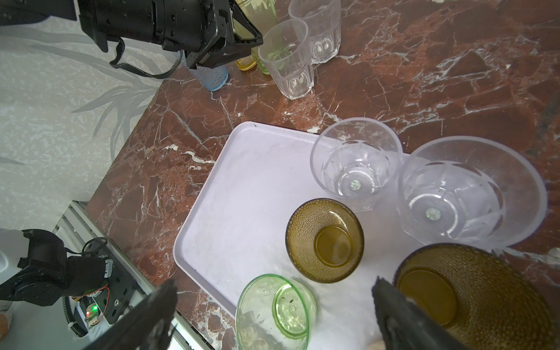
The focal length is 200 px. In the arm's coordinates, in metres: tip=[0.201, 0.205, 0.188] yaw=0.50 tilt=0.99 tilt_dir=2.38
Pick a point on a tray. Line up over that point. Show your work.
Tray: at (230, 242)
Where the gripper would land: (317, 284)
Offset right in the picture ≈ -0.150 m
Offset up in the picture ≈ 0.056 m
Picture right, in the arm's axes = (cos(yaw), sin(yaw)) = (cos(0.50), sin(0.50)) = (0.878, 0.479)
Picture up, in the arm's axes = (-sin(yaw), cos(yaw)) = (-0.479, 0.878)
Move = offset right × picture right + offset up × picture up = -0.150 × (0.878, 0.479) + 0.056 × (-0.479, 0.878) = (-0.159, -0.023) m
New position = tip + move = (0.201, 0.205) + (-0.159, -0.023) = (0.042, 0.182) m
Distance to move = √((-0.159)² + (-0.023)²) = 0.161 m
Lined up before moving (within 0.02 m)? 0.161 ≥ 0.02, so no
